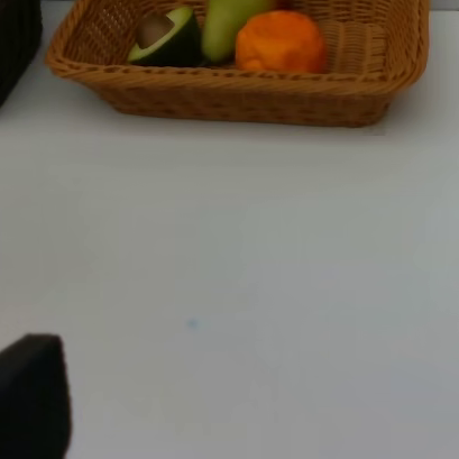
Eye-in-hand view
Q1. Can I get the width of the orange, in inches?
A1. 2.8

